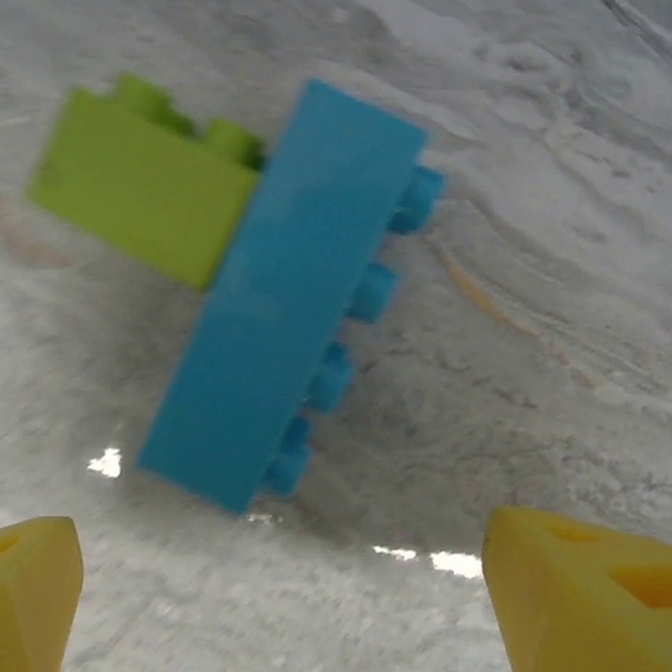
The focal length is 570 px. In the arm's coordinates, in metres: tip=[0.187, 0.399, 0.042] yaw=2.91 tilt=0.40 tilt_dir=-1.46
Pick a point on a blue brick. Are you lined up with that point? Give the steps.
Blue brick: at (342, 184)
Going straight down, the gripper lands at: (297, 486)
Offset right in the picture ≈ 0.010 m
Offset up in the picture ≈ 0.056 m
Picture right, in the arm's axes = (cos(yaw), sin(yaw)) = (cos(2.91), sin(2.91)) = (-0.973, 0.230)
Picture up, in the arm's axes = (-sin(yaw), cos(yaw)) = (-0.230, -0.973)
Move = offset right * picture right + offset up * picture up = 0.010 * (-0.973, 0.230) + 0.056 * (-0.230, -0.973) = (-0.023, -0.052) m
Target = tip + move = (0.187, 0.399) + (-0.023, -0.052) = (0.164, 0.347) m
Distance to move = sqrt((-0.023)^2 + (-0.052)^2) = 0.057 m
Lined up (within 0.02 m)? 0.057 >= 0.02, so no
